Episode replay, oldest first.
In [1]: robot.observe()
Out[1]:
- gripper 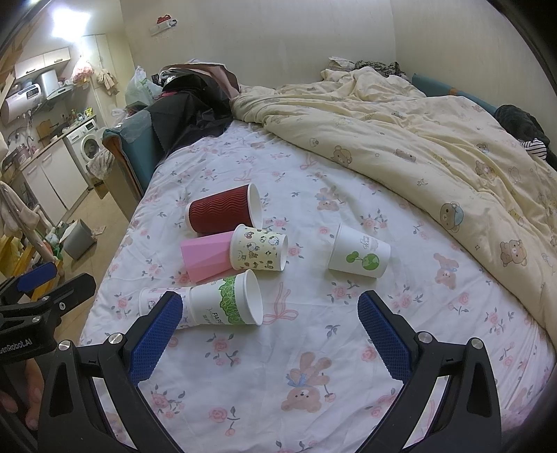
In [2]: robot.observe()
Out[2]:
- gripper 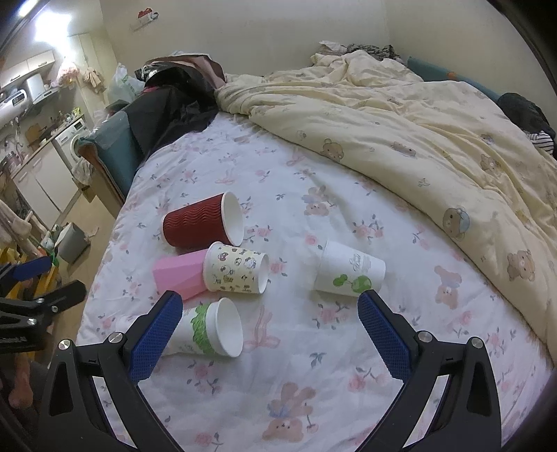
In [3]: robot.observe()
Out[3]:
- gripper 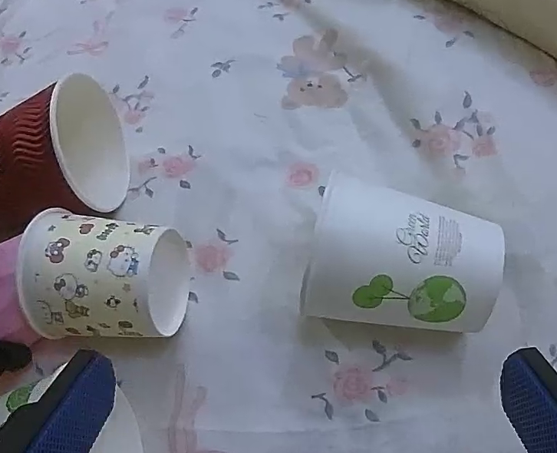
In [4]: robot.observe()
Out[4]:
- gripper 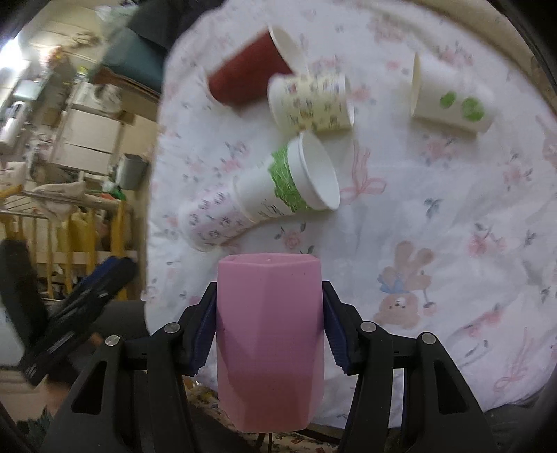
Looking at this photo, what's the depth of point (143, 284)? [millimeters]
1311 millimetres
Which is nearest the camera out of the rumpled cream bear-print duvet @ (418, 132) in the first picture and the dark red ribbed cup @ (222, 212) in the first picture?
The dark red ribbed cup
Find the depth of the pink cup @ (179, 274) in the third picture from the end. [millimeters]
262 millimetres
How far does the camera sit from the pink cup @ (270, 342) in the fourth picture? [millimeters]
84 millimetres
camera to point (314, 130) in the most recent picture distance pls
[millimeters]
197 millimetres
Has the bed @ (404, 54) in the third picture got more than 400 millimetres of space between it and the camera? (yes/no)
No
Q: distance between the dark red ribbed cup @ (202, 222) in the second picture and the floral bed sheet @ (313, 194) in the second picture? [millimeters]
216 millimetres
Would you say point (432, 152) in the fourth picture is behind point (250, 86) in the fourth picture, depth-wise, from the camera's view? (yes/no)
No
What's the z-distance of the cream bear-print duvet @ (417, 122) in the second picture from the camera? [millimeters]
443 millimetres
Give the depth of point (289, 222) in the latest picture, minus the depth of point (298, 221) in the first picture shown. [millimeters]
-173 millimetres
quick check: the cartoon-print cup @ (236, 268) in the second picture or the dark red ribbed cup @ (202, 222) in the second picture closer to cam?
The cartoon-print cup
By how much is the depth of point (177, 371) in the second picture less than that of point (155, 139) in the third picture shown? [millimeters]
94 millimetres
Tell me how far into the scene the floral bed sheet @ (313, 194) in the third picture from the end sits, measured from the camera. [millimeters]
402 millimetres
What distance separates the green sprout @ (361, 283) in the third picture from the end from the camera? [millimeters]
228 millimetres
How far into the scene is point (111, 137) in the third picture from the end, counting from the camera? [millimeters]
426 millimetres
